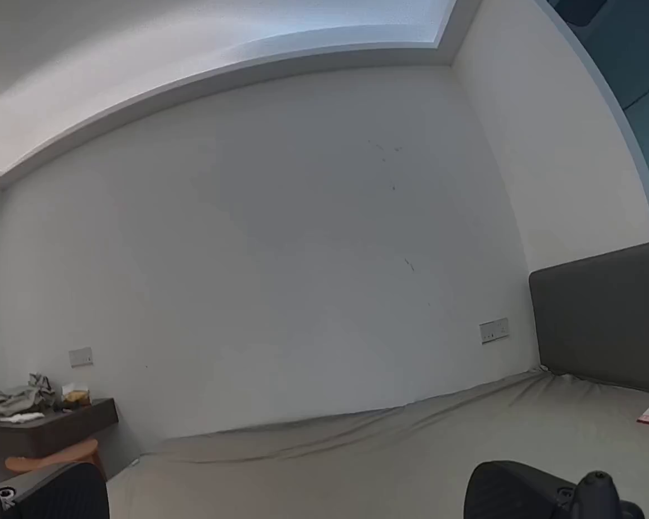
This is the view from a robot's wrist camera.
Input: Which of the dark wall shelf and the spot at pixel 92,370 is at the front, depth-wise? Write 'unknown' for anything that's not in the picture.
Output: The dark wall shelf is the nearer one.
Input: What's the depth of the spot at pixel 264,116 in this frame?
Output: Close to 162 centimeters.
Input: Please tell me the depth of the spot at pixel 312,156 as seen from the camera.
Output: Depth: 158 centimeters.
